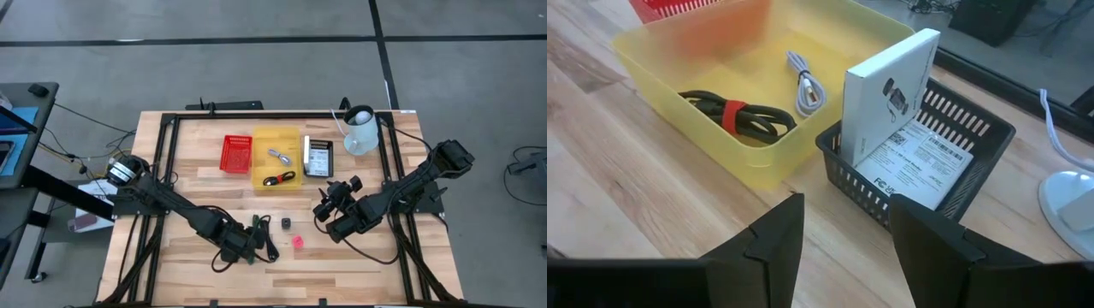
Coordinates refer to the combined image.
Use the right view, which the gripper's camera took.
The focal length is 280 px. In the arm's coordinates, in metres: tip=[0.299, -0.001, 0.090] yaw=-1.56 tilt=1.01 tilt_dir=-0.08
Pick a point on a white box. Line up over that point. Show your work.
White box: pixel (889, 95)
Spot straight below the gripper: (813, 276)
Error right in the image ~ 0.049 m
Error up in the image ~ 0.120 m
Image right, in the arm's axes = (cos(yaw), sin(yaw)) = (cos(-1.56), sin(-1.56)) = (0.011, -1.000)
Image up, in the arm's axes = (-sin(yaw), cos(yaw)) = (1.000, 0.011)
Move = error right * image right + error up * image up = 0.049 * (0.011, -1.000) + 0.120 * (1.000, 0.011) = (0.121, -0.048) m
Goal = tip + move = (0.299, -0.001) + (0.121, -0.048) = (0.420, -0.049) m
Length of the move = sqrt(0.121**2 + (-0.048)**2) = 0.130 m
Lined up to begin with (within 0.02 m)? 0.130 >= 0.02, so no
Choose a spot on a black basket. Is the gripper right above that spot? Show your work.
Black basket: pixel (974, 138)
Spot straight below the gripper: (813, 276)
Error right in the image ~ 0.154 m
Error up in the image ~ 0.128 m
Image right, in the arm's axes = (cos(yaw), sin(yaw)) = (cos(-1.56), sin(-1.56)) = (0.011, -1.000)
Image up, in the arm's axes = (-sin(yaw), cos(yaw)) = (1.000, 0.011)
Move = error right * image right + error up * image up = 0.154 * (0.011, -1.000) + 0.128 * (1.000, 0.011) = (0.130, -0.153) m
Goal = tip + move = (0.299, -0.001) + (0.130, -0.153) = (0.429, -0.154) m
Length of the move = sqrt(0.130**2 + (-0.153)**2) = 0.201 m
Lined up (within 0.02 m)? 0.201 >= 0.02, so no
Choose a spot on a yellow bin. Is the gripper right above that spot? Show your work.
Yellow bin: pixel (676, 51)
Spot straight below the gripper: (813, 276)
Error right in the image ~ -0.152 m
Error up in the image ~ 0.208 m
Image right, in the arm's axes = (cos(yaw), sin(yaw)) = (cos(-1.56), sin(-1.56)) = (0.011, -1.000)
Image up, in the arm's axes = (-sin(yaw), cos(yaw)) = (1.000, 0.011)
Move = error right * image right + error up * image up = -0.152 * (0.011, -1.000) + 0.208 * (1.000, 0.011) = (0.206, 0.154) m
Goal = tip + move = (0.299, -0.001) + (0.206, 0.154) = (0.505, 0.153) m
Length of the move = sqrt(0.206**2 + 0.154**2) = 0.257 m
Lined up (within 0.02 m)? 0.257 >= 0.02, so no
